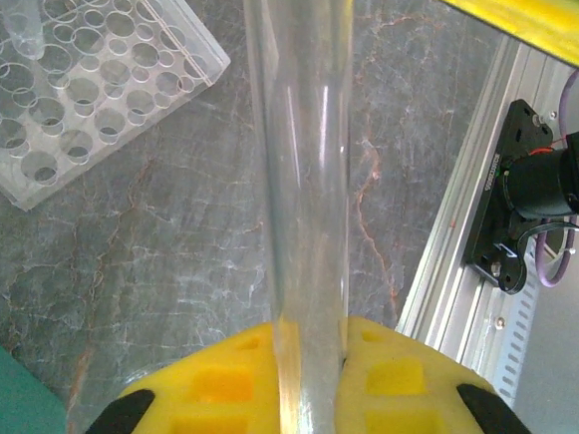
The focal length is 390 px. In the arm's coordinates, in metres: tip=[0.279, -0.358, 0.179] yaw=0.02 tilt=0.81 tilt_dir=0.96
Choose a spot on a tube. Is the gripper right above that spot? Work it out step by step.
Tube: pixel (20, 32)
Spot straight below the gripper: (174, 295)
Offset right in the picture ≈ -0.085 m
Offset up in the picture ≈ 0.134 m
Picture right, in the arm's axes = (cos(yaw), sin(yaw)) = (cos(0.02), sin(0.02)) = (1.000, 0.020)
Picture up, in the arm's axes = (-sin(yaw), cos(yaw)) = (-0.020, 1.000)
Move = offset right × picture right + offset up × picture up = -0.085 × (1.000, 0.020) + 0.134 × (-0.020, 1.000) = (-0.088, 0.132) m
Target = tip + move = (0.279, -0.358) + (-0.088, 0.132) = (0.191, -0.226) m
Distance to move = √((-0.088)² + 0.132²) = 0.159 m
Lined up (within 0.02 m)? 0.159 ≥ 0.02, so no
